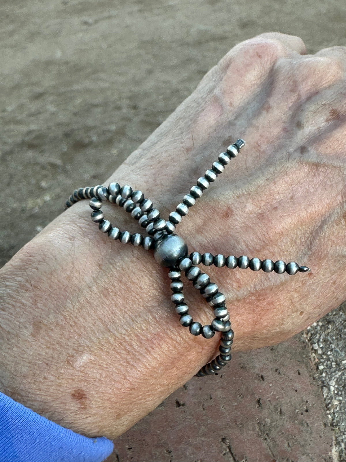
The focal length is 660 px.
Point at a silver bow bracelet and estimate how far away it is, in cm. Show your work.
Pixel: (178, 250)
Edge pixels: (117, 183), (233, 335)
Span in pixels = sqrt((233 - 117)**2 + (335 - 183)**2) = 191 px
Actual span ~ 4.6 cm
Distance from the camera = focal length * actual span / span in pixels = 660 * 4.6 / 191 = 15.9 cm
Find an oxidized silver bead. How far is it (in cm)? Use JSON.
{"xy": [169, 250], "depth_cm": 15.7}
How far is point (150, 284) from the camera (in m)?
0.163
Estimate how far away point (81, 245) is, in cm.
16.8
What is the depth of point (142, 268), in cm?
16.4
